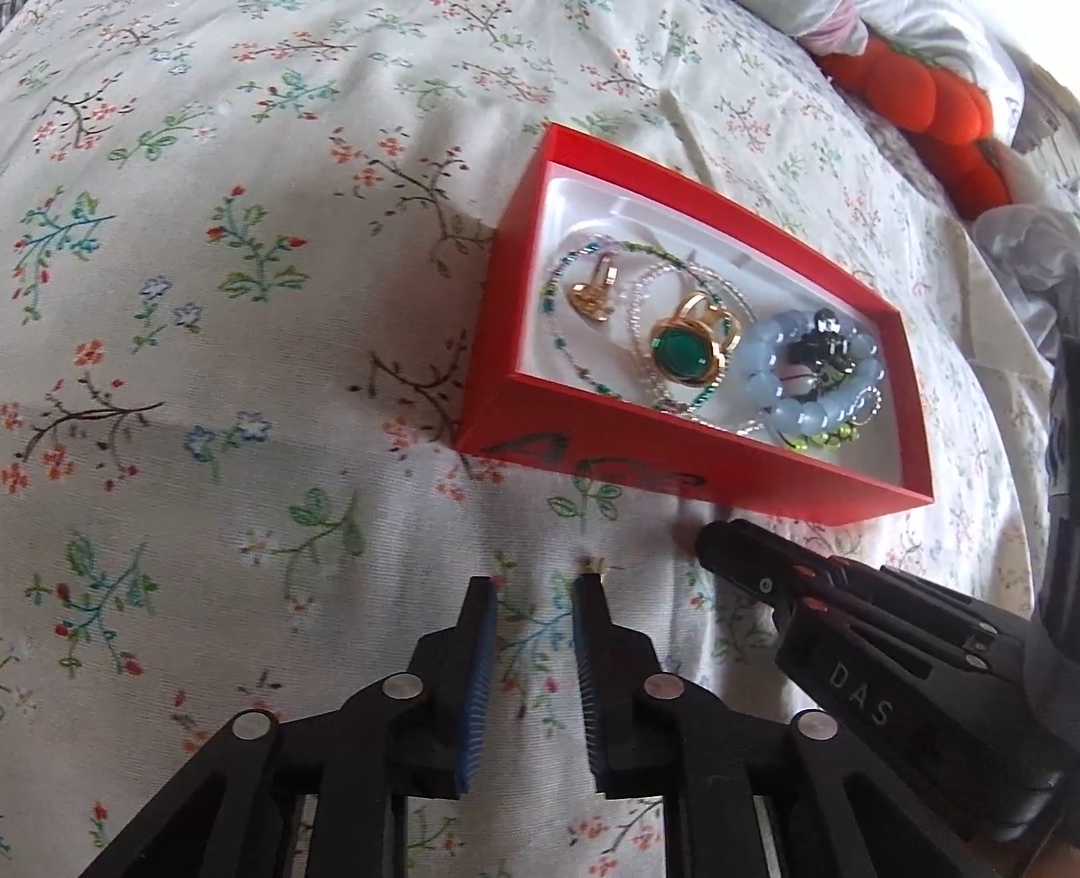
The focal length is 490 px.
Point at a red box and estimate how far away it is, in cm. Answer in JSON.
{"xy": [523, 419], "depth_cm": 12.1}
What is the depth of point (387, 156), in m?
0.160
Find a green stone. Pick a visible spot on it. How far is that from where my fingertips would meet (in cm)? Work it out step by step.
Where the fingertips would meet: at (540, 583), depth ≈ 13.1 cm
Green stone: at (680, 352), depth ≈ 13.2 cm
Forward = object depth - fingertip depth = 13.2 - 13.1 = 0.1 cm
Right of the fingertips ≈ 3.9 cm
Down from the fingertips ≈ -6.3 cm
Distance = sqrt(forward^2 + right^2 + down^2) = sqrt(0.1^2 + 3.9^2 + (-6.3)^2) = 7.4 cm
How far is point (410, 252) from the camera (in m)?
0.154
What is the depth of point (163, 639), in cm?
9.4
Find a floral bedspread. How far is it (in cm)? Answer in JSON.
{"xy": [253, 202], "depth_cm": 13.3}
